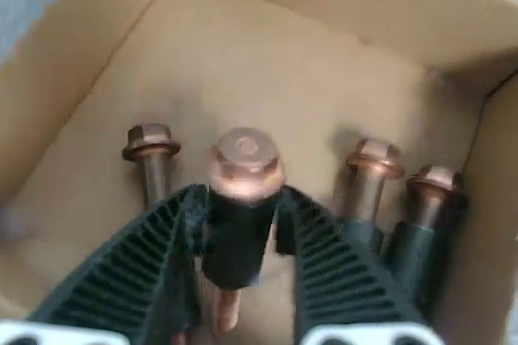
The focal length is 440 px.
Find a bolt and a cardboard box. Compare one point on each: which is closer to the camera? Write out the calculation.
Bolt: at (374, 162), depth ≈ 15.7 cm
Cardboard box: at (227, 7), depth ≈ 19.8 cm
Depths: 15.7 < 19.8
Closer: bolt
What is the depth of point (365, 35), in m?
0.190
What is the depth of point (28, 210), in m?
0.160
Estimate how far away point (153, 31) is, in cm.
19.2
